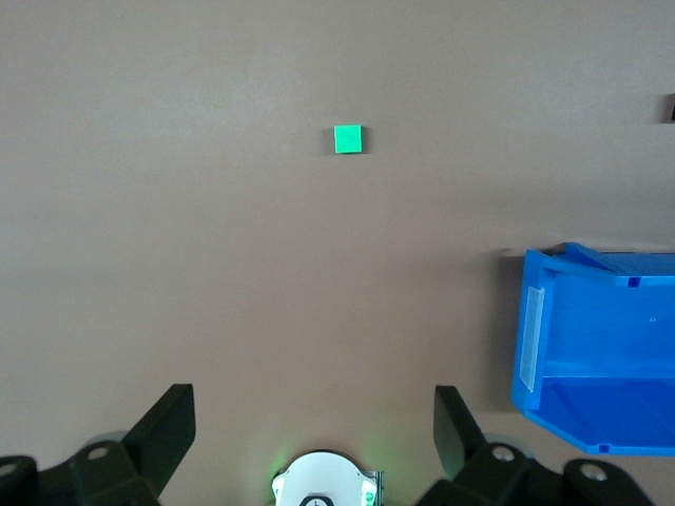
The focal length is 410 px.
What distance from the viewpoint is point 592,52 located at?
52.4 centimetres

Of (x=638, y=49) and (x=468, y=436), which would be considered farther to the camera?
(x=638, y=49)

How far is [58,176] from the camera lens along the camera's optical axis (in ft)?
2.05

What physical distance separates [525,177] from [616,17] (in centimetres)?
21.8

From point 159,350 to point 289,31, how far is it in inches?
21.29

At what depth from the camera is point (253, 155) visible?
593 mm

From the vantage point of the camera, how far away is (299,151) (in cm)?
58.7

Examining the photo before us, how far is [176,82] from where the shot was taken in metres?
0.57

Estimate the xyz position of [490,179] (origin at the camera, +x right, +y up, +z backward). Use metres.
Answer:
(0.213, 0.110, -0.577)

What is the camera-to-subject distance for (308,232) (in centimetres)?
61.7

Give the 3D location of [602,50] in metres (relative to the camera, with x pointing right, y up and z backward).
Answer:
(0.339, 0.268, -0.523)

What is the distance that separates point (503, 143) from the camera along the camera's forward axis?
1.846 ft

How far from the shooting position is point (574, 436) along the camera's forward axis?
53.3 cm

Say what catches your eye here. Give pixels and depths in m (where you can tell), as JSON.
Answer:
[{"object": "black cube", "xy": [673, 114]}, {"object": "green cube", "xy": [346, 138], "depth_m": 0.549}, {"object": "large blue bin", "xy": [590, 265], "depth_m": 0.517}]

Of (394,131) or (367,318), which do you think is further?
(367,318)

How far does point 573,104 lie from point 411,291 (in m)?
0.34

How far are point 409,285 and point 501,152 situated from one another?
9.08 inches

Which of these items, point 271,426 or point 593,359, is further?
point 271,426
